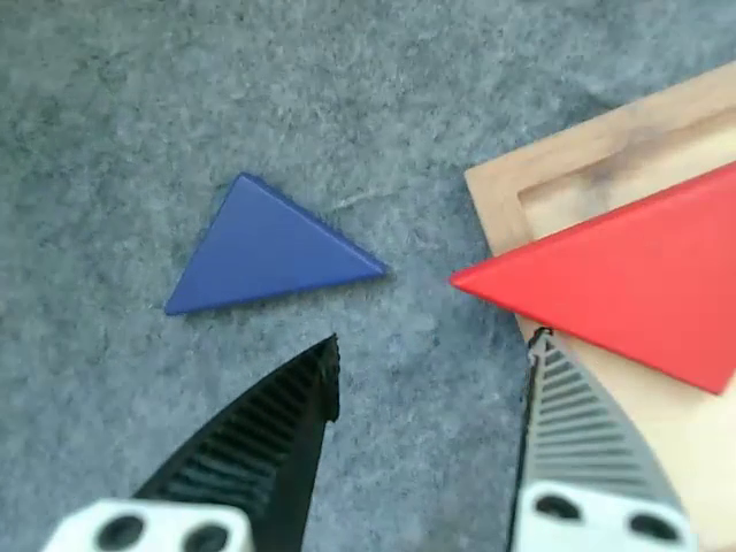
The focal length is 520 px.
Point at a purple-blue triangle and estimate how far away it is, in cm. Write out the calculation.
Location: (265, 247)
Edges: (253, 176), (276, 295)
Apparent size = sqrt((276 - 253)^2 + (295 - 176)^2) = 121 px
Real size: about 3.2 cm
Depth = focal length * real size / apparent size = 520 * 3.2 / 121 = 13.8 cm
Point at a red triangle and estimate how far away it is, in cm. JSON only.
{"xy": [637, 281], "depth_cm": 11.5}
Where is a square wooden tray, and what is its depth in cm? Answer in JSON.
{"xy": [665, 138], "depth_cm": 11.9}
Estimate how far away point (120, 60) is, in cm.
15.3
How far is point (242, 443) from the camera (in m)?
0.092
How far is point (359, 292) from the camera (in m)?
0.144
